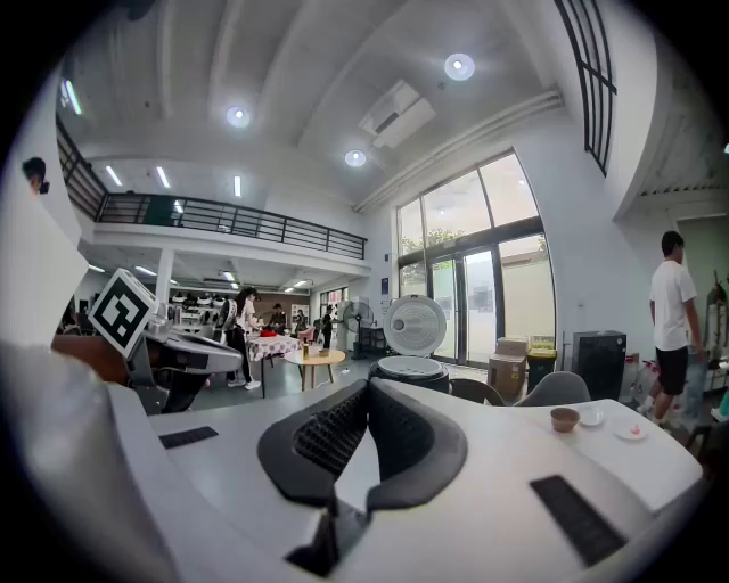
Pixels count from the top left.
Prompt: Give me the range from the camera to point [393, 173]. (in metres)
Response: Around 4.99 metres.

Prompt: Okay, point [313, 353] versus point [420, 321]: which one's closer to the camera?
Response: Point [420, 321].

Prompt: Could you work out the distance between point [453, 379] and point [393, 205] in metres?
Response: Around 6.02 metres.

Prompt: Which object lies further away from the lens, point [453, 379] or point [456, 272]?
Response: Point [456, 272].

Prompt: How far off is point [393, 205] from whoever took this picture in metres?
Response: Around 5.78 metres.

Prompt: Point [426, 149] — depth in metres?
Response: Around 3.93 metres.

